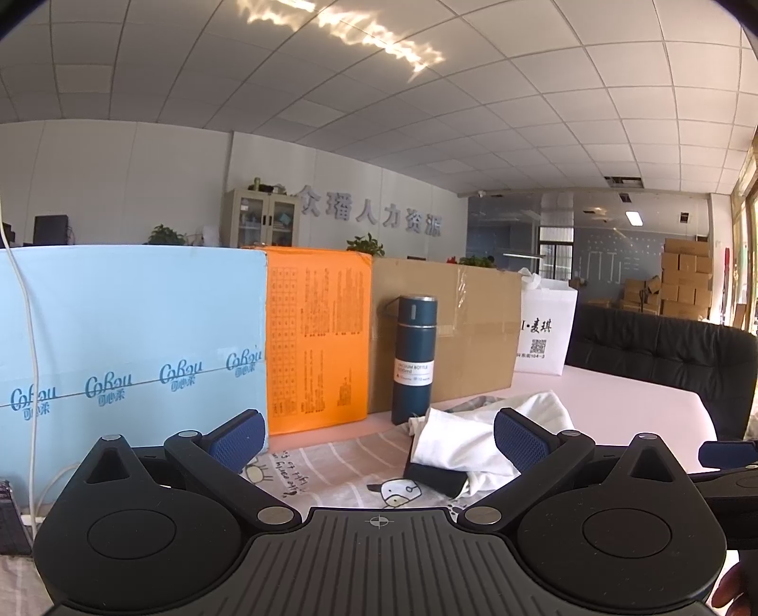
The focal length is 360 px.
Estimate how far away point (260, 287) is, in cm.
42.7
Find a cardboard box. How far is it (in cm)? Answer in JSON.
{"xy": [454, 331], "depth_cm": 71.0}
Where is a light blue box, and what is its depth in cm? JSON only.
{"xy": [127, 341], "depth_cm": 29.0}
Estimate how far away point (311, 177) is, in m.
4.334
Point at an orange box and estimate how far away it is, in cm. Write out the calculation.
Position in the image: (317, 341)
Edges: (314, 248), (325, 427)
Apparent size = √((325 - 314)² + (427 - 248)²) = 179 px
Physical size ≈ 28.9 cm
Depth = focal length × physical size / apparent size = 360 × 28.9 / 179 = 58.1 cm
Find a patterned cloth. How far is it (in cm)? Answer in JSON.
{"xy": [322, 468], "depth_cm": 43.9}
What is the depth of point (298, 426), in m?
0.543
